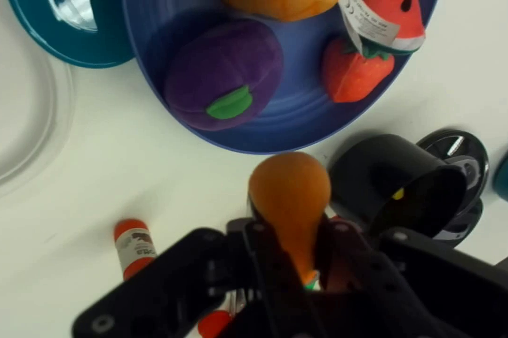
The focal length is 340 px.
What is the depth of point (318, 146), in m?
0.36
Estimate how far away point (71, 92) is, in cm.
23.8
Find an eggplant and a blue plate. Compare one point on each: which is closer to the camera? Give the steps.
Eggplant: pixel (225, 70), depth ≈ 21.2 cm
Blue plate: pixel (273, 138), depth ≈ 31.2 cm
Compare the depths: 21.2 < 31.2
Answer: eggplant
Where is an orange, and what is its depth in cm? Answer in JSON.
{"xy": [290, 183], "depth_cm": 14.0}
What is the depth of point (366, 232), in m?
0.33
